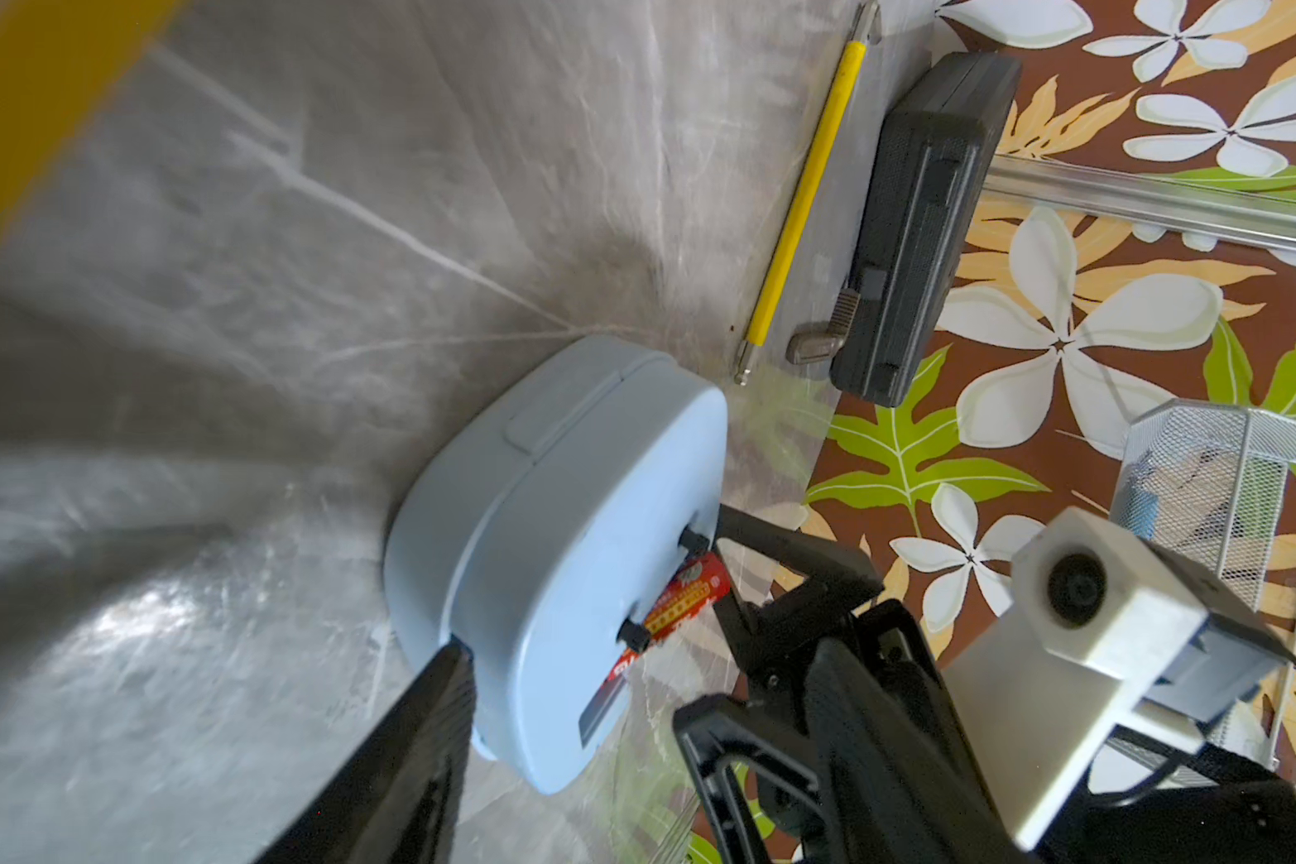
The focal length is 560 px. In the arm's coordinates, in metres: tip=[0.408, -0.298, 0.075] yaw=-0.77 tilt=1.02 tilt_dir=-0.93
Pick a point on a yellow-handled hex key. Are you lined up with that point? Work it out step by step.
Yellow-handled hex key: pixel (845, 81)
Where the gripper would land, going straight down: (546, 616)
Error right in the image ≈ 0.254 m
Error up in the image ≈ 0.048 m
Image right, in the arm's axes = (cos(yaw), sin(yaw)) = (cos(-0.77), sin(-0.77)) = (0.718, -0.696)
Image up, in the arm's axes = (-sin(yaw), cos(yaw)) = (0.696, 0.718)
Move = error right * image right + error up * image up = 0.254 * (0.718, -0.696) + 0.048 * (0.696, 0.718) = (0.216, -0.142) m
Goal = tip + move = (0.408, -0.298) + (0.216, -0.142) = (0.624, -0.440) m
Length of the move = sqrt(0.216^2 + (-0.142)^2) = 0.258 m
Lined up (within 0.02 m)? 0.258 >= 0.02, so no
